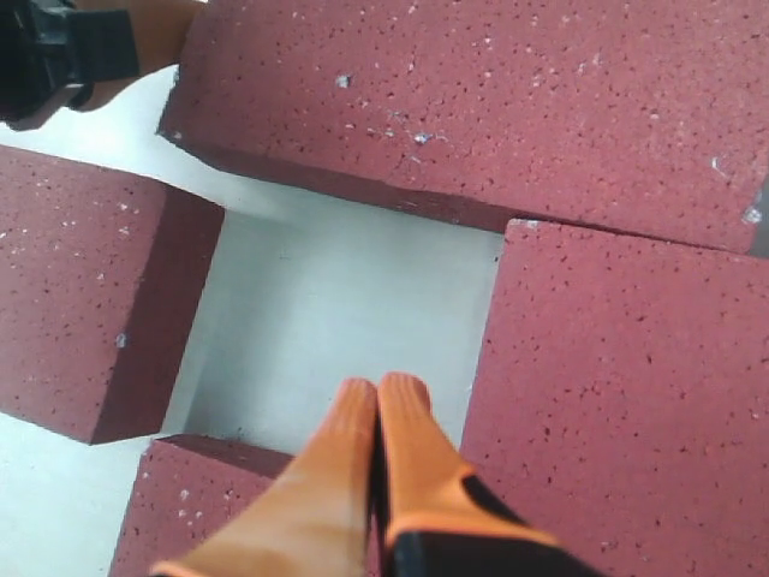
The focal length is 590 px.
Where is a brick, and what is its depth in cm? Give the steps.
Location: (108, 249)
Endpoints: (50, 428), (114, 171)
Size in pixels = sqrt((114 - 50)^2 + (428 - 171)^2) = 265 px
Actual size ≈ 11.9 cm
Depth = focal length * actual size / size in pixels = 590 * 11.9 / 265 = 26.5 cm
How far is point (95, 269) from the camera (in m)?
0.272
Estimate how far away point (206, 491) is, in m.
0.236
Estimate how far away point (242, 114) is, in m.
0.263
